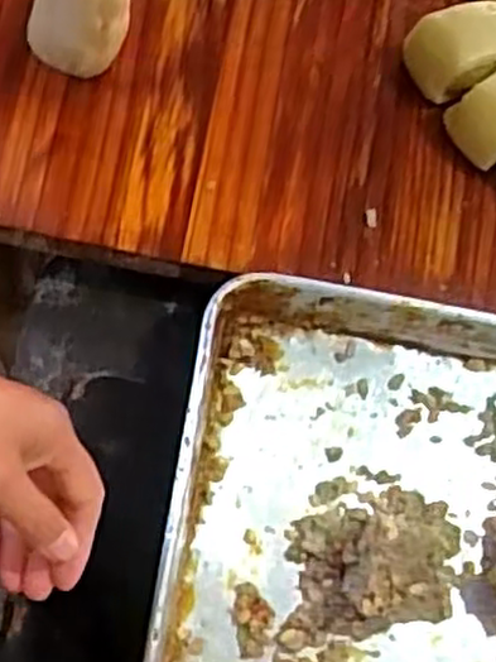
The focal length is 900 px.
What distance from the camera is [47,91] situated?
1.956ft

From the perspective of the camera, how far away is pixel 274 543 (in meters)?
0.544

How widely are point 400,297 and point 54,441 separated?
0.833 ft

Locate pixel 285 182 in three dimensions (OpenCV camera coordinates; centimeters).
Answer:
(2.3, -9.4, 58.7)

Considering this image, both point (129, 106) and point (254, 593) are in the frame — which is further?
point (129, 106)

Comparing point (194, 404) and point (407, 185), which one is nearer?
point (194, 404)

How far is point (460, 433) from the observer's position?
0.585 meters

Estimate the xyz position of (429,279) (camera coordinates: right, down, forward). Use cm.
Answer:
(11.3, -3.1, 57.9)

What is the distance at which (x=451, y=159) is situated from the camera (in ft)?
1.997

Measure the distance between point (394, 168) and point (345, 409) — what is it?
0.158 meters

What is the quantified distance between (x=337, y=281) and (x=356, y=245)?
29 millimetres

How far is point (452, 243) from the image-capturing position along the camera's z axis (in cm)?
59.0

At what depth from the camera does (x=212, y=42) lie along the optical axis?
61.3 centimetres

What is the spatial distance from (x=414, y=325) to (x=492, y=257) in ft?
0.230

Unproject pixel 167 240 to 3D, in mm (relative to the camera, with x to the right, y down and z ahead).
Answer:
(-51, -56, 565)

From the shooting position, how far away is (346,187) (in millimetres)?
591

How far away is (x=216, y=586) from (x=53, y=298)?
0.220 metres

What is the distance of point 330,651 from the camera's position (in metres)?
0.527

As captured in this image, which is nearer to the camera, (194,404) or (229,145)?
(194,404)

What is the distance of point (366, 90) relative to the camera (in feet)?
2.025

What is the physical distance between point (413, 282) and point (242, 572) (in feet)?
0.678
